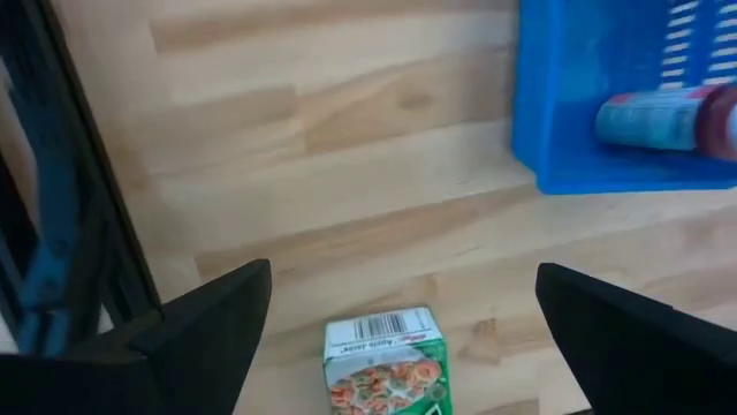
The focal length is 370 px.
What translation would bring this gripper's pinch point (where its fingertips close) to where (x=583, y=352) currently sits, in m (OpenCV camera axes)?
(0.040, 0.014, -0.022)

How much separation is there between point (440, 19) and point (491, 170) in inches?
3.80

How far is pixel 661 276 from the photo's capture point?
0.272 m

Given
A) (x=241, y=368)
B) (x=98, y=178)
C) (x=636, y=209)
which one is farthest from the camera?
(x=636, y=209)

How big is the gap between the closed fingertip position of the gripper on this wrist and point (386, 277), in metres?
0.147

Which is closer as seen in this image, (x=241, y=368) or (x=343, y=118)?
(x=241, y=368)

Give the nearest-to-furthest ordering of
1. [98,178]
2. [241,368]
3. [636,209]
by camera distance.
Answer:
[241,368] → [98,178] → [636,209]

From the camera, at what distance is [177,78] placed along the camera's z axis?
0.215m

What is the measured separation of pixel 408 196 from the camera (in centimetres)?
24.2

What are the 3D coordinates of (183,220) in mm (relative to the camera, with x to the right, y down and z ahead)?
(-119, 6, 236)

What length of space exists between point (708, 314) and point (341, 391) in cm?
28.5

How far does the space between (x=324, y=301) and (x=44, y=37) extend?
0.216 m

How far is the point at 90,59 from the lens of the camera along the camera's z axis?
0.686 ft

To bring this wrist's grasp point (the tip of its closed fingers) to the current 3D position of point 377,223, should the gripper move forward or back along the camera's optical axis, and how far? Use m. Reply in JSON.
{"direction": "forward", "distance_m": 0.135}

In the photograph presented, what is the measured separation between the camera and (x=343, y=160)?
0.233m

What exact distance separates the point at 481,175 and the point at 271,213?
0.138 meters

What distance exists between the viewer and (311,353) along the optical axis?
26.6 cm

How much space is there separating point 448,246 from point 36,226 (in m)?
0.248

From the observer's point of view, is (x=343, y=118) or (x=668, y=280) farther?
(x=668, y=280)

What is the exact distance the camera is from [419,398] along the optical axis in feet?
0.750

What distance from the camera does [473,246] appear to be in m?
0.254

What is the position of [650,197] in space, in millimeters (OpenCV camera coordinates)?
(193, -10, 256)

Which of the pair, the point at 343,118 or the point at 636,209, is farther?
the point at 636,209

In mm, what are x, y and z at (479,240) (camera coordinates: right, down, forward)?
(73, 20, 253)

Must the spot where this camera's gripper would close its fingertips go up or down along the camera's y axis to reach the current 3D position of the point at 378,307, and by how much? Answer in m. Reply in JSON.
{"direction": "down", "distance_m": 0.048}

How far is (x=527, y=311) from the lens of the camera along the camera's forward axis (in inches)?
10.66

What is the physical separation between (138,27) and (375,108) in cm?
14.1
